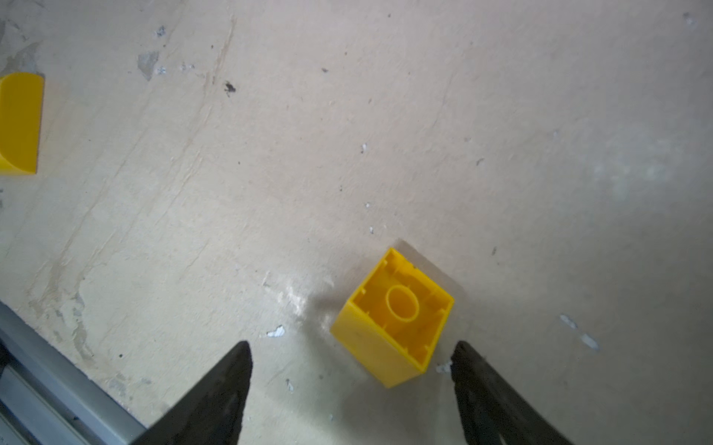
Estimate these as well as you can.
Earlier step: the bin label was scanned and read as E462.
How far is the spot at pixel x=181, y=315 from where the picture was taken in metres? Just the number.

0.136

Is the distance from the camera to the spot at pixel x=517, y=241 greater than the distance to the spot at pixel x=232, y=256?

no

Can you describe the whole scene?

A scuffed, light-coloured surface with scratches and small chipped marks fills most of the view. A yellow plastic brick with its hollow underside showing sits near two dark gripper fingers at the bottom, and another yellow piece is partly visible at the left edge. A grey edge or rail runs across the lower left corner.

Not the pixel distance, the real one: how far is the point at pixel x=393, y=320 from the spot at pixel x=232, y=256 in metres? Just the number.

0.089

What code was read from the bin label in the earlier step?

E462

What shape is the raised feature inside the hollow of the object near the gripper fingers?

It is a round ring, like the end of a tube.

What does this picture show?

A yellow plastic toy brick lies on a worn, pale surface near the two dark fingers of a gripper, with part of another yellow object at the left edge.

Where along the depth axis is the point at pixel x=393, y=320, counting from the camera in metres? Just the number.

0.087

